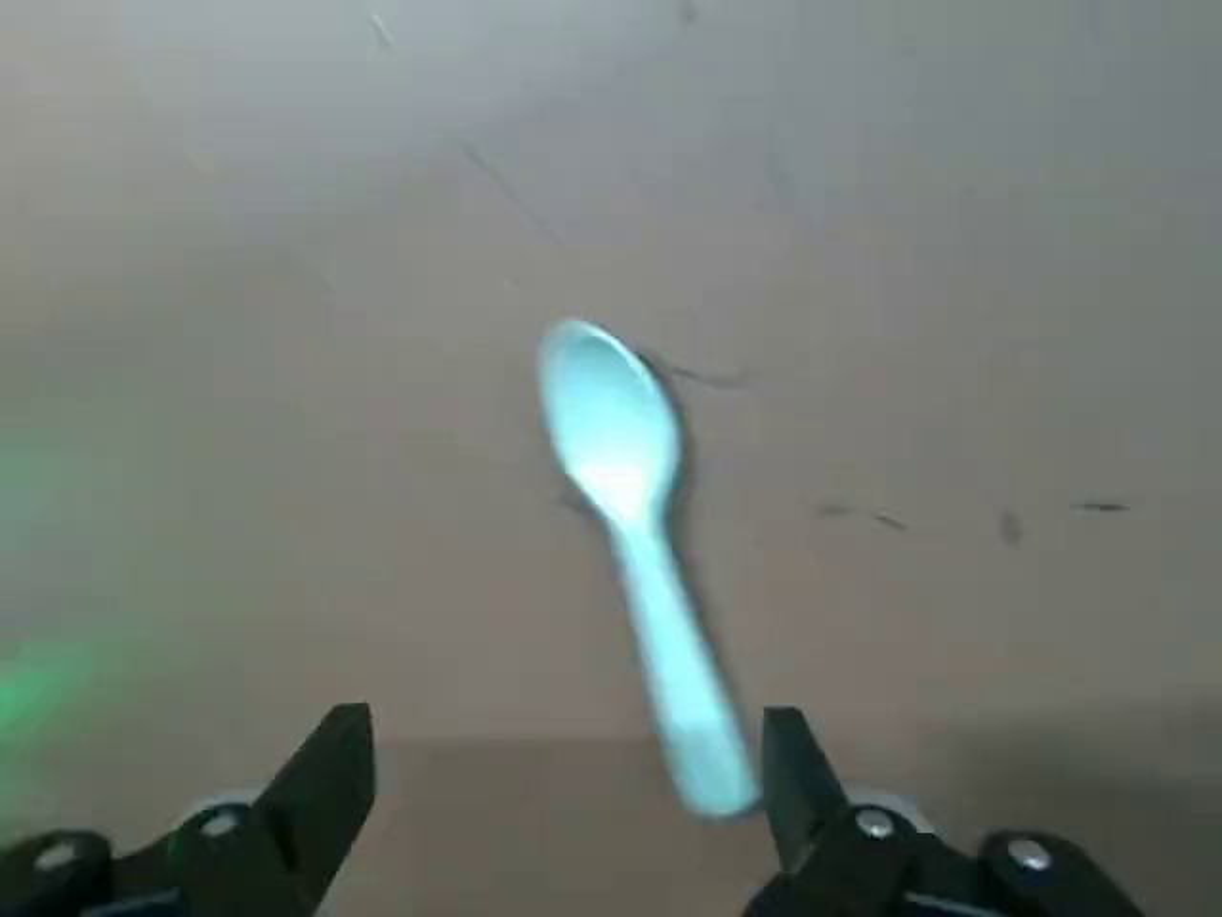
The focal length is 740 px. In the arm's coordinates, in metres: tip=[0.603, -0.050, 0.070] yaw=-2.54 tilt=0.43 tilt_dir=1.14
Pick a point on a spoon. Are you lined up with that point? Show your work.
Spoon: at (642, 545)
Spot straight below the gripper: (669, 577)
Error right in the image ≈ -0.008 m
Error up in the image ≈ 0.009 m
Image right, in the arm's axes = (cos(yaw), sin(yaw)) = (cos(-2.54), sin(-2.54)) = (-0.824, -0.566)
Image up, in the arm's axes = (-sin(yaw), cos(yaw)) = (0.566, -0.824)
Move = error right · image right + error up · image up = -0.008 · (-0.824, -0.566) + 0.009 · (0.566, -0.824) = (0.012, -0.003) m
Target = tip + move = (0.603, -0.050) + (0.012, -0.003) = (0.615, -0.053) m
Length of the move = √(0.012² + (-0.003)²) = 0.012 m
Lined up (within 0.02 m)? 0.012 < 0.02, so yes
